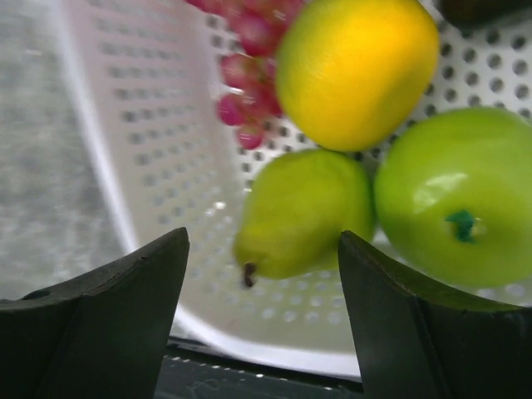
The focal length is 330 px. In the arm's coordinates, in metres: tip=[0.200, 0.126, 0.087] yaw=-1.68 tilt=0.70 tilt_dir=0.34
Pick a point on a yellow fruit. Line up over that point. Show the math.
Yellow fruit: at (357, 60)
Spot straight below the gripper: (260, 238)
Offset right in the image ≈ 0.037 m
Offset up in the image ≈ 0.074 m
Image right, in the arm's axes = (cos(yaw), sin(yaw)) = (cos(-1.68), sin(-1.68)) = (-0.109, -0.994)
Image up, in the arm's axes = (-sin(yaw), cos(yaw)) = (0.994, -0.109)
Move = offset right × image right + offset up × image up = 0.037 × (-0.109, -0.994) + 0.074 × (0.994, -0.109) = (0.070, -0.045) m
Target = tip + move = (0.200, 0.126) + (0.070, -0.045) = (0.270, 0.081) m
Distance to move = √(0.070² + (-0.045)²) = 0.083 m
Lined up before moving (within 0.02 m)? 0.083 ≥ 0.02, so no
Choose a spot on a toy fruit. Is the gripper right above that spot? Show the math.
Toy fruit: at (311, 194)
Spot straight below the gripper: (260, 238)
Offset right in the image ≈ 0.020 m
Offset up in the image ≈ 0.019 m
Image right, in the arm's axes = (cos(yaw), sin(yaw)) = (cos(-1.68), sin(-1.68)) = (-0.109, -0.994)
Image up, in the arm's axes = (-sin(yaw), cos(yaw)) = (0.994, -0.109)
Move = offset right × image right + offset up × image up = 0.020 × (-0.109, -0.994) + 0.019 × (0.994, -0.109) = (0.017, -0.022) m
Target = tip + move = (0.200, 0.126) + (0.017, -0.022) = (0.217, 0.104) m
Distance to move = √(0.017² + (-0.022)²) = 0.028 m
Lined up (within 0.02 m)? 0.028 ≥ 0.02, so no
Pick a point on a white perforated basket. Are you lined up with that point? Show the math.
White perforated basket: at (172, 168)
Spot straight below the gripper: (260, 238)
Offset right in the image ≈ -0.067 m
Offset up in the image ≈ 0.024 m
Image right, in the arm's axes = (cos(yaw), sin(yaw)) = (cos(-1.68), sin(-1.68)) = (-0.109, -0.994)
Image up, in the arm's axes = (-sin(yaw), cos(yaw)) = (0.994, -0.109)
Move = offset right × image right + offset up × image up = -0.067 × (-0.109, -0.994) + 0.024 × (0.994, -0.109) = (0.031, 0.064) m
Target = tip + move = (0.200, 0.126) + (0.031, 0.064) = (0.231, 0.190) m
Distance to move = √(0.031² + 0.064²) = 0.071 m
Lined up (within 0.02 m)? 0.071 ≥ 0.02, so no
